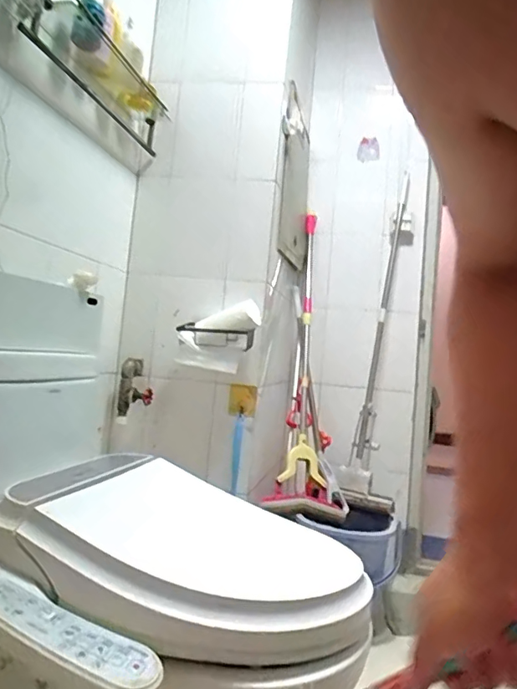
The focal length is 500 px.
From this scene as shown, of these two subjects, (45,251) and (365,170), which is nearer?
(45,251)

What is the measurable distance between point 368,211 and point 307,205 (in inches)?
11.73

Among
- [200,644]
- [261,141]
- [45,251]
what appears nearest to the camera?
[200,644]

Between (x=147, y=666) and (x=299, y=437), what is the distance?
115.1cm

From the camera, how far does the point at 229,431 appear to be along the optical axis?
148.8 cm

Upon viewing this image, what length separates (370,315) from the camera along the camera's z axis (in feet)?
7.036

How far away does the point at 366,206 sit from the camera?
2137 millimetres

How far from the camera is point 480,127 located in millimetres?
257

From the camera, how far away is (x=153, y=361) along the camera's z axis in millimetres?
1541

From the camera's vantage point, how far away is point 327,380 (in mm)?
2054

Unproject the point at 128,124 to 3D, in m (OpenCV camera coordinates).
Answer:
(-0.390, -0.663, 1.493)

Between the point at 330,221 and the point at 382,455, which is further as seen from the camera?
the point at 330,221

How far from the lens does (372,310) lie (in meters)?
2.147

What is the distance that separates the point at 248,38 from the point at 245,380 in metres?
1.085

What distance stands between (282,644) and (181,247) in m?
1.260

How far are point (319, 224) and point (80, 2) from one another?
1190 millimetres

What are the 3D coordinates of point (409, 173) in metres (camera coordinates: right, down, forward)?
(0.617, -0.700, 2.000)

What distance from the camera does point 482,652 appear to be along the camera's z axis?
34.8 cm

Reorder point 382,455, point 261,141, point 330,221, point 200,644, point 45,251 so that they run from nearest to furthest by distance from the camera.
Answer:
point 200,644, point 45,251, point 261,141, point 382,455, point 330,221

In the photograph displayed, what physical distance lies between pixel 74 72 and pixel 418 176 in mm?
1355

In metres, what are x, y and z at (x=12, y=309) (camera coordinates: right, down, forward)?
(-0.378, -0.054, 0.785)

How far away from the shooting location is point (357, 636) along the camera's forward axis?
0.656 m

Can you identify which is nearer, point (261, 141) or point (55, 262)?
point (55, 262)
